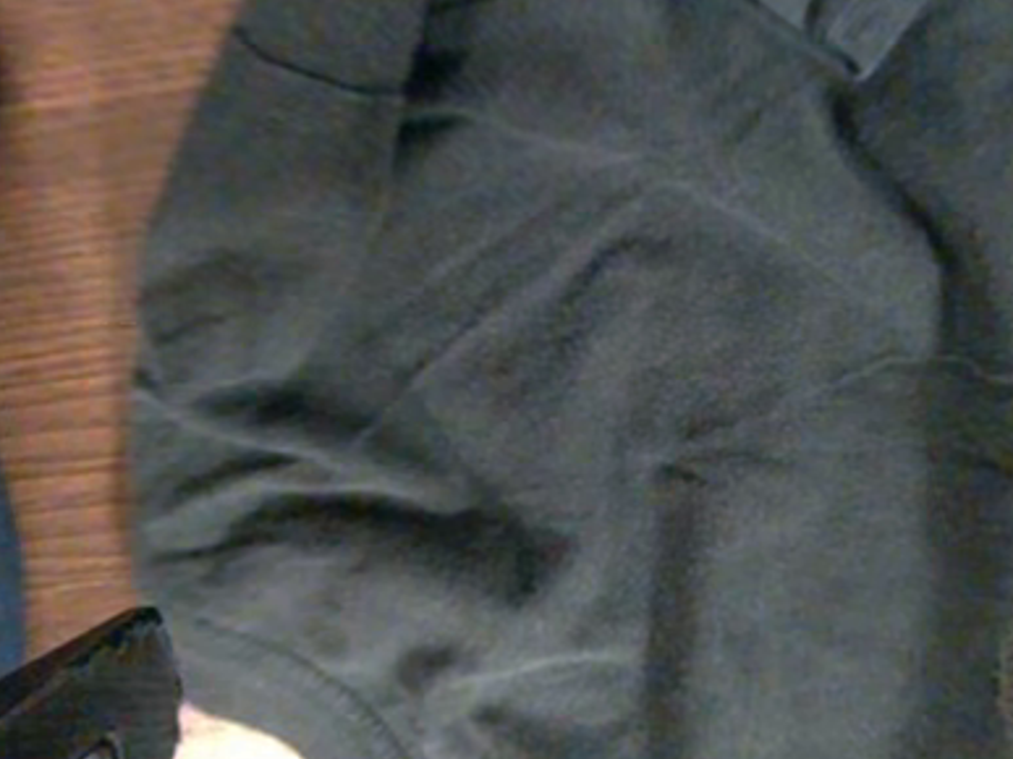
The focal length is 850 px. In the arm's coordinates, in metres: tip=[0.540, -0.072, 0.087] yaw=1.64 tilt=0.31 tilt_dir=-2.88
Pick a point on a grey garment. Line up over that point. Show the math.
Grey garment: at (715, 349)
Going straight down, the gripper lands at: (615, 441)
Offset right in the image ≈ 0.020 m
Offset up in the image ≈ 0.021 m
Image right, in the arm's axes = (cos(yaw), sin(yaw)) = (cos(1.64), sin(1.64)) = (-0.069, 0.998)
Image up, in the arm's axes = (-sin(yaw), cos(yaw)) = (-0.998, -0.069)
Move = offset right × image right + offset up × image up = 0.020 × (-0.069, 0.998) + 0.021 × (-0.998, -0.069) = (-0.022, 0.019) m
Target = tip + move = (0.540, -0.072) + (-0.022, 0.019) = (0.518, -0.053) m
Length of the move = √((-0.022)² + 0.019²) = 0.029 m
Lined up before the move (within 0.02 m)? 0.029 ≥ 0.02, so no
